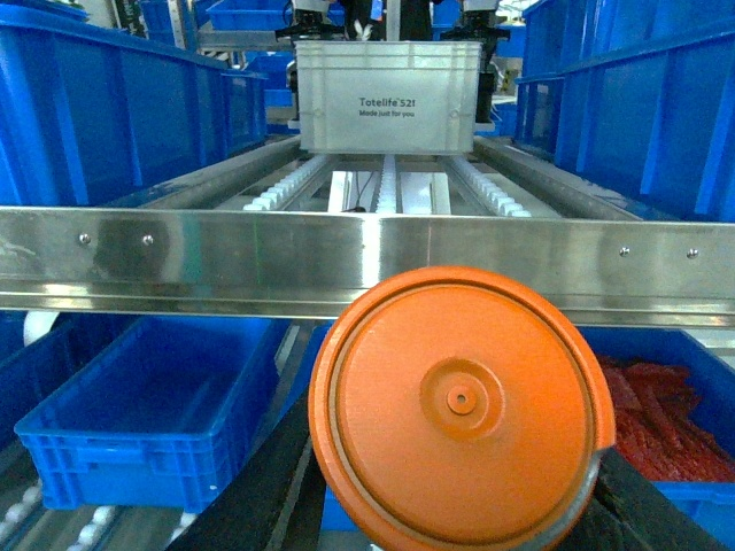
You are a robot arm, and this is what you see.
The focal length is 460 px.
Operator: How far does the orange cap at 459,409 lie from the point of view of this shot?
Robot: 6.7 centimetres
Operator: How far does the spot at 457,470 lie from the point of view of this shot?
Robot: 6.6 centimetres
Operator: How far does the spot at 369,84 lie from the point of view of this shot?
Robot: 96.3 centimetres
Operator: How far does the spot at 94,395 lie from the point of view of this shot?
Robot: 87.5 centimetres
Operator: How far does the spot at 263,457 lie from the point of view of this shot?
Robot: 6.9 centimetres
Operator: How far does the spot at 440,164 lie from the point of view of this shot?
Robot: 99.9 centimetres
